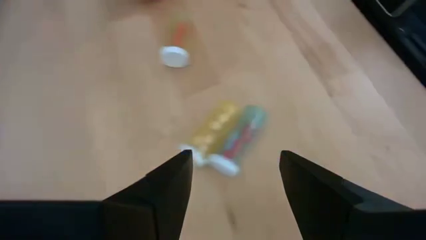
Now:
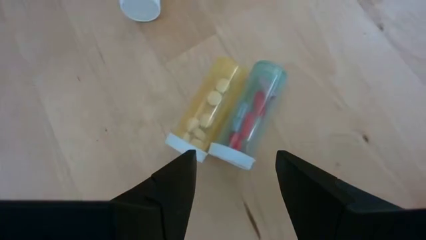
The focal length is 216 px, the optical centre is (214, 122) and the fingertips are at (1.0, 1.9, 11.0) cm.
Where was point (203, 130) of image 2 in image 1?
[205, 145]
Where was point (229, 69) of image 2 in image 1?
[228, 107]
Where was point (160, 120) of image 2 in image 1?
[175, 135]
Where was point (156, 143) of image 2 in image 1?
[170, 150]
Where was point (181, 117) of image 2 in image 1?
[190, 135]
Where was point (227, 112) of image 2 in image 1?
[223, 136]
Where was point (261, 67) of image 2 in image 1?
[249, 108]
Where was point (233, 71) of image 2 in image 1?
[230, 110]
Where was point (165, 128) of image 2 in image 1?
[178, 141]
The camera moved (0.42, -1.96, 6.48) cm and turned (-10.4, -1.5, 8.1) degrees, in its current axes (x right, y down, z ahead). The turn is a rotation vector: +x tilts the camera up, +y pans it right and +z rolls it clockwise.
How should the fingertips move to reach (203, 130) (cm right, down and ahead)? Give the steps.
Same point in image 1: (205, 145)
Lens distortion: small
With the camera's turn undone = (205, 145) rotated by (10.4, 1.5, -8.1) degrees = (211, 106)
Shift in y = 106 - 130 = -24 px
Pixels from centre = 106 - 122 = -16 px
Depth = (focal length * move down - pixels from centre * move ahead) / shift = (216 * (-1.96) - (-16) * 6.48) / (-24) = (-423.36 - (-103.68)) / (-24) = -319.68 / (-24) = 13.3 cm
Right of the camera = (x - centre x) * depth / focal length = (203 - 214) * 13.3 / 216 = -0.7 cm
Down from the camera = (y - centre y) * depth / focal length = (130 - 122) * 13.3 / 216 = 0.5 cm
Offset = (right, down, depth) - fingertips = (-0.7, 0.5, 13.3) - (1.0, 1.9, 11.0) = (-1.7, -1.4, 2.3) cm
Between the fingers? no
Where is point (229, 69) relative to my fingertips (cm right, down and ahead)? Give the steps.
Same point in image 1: (228, 107)
Lens distortion: small
With the camera's turn undone = (228, 107) rotated by (10.4, 1.5, -8.1) degrees = (229, 64)
Shift in y = 64 - 69 = -5 px, too small to triangulate
Depth by eye: about 14.8 cm
Right of the camera = (x - centre x) * depth / focal length = (229 - 214) * 14.8 / 216 = 1.0 cm
Down from the camera = (y - centre y) * depth / focal length = (69 - 122) * 14.8 / 216 = -3.6 cm
Offset = (right, down, depth) - fingertips = (1.0, -3.6, 14.8) - (1.0, 1.9, 11.0) = (0.0, -5.5, 3.8) cm
Between the fingers? no
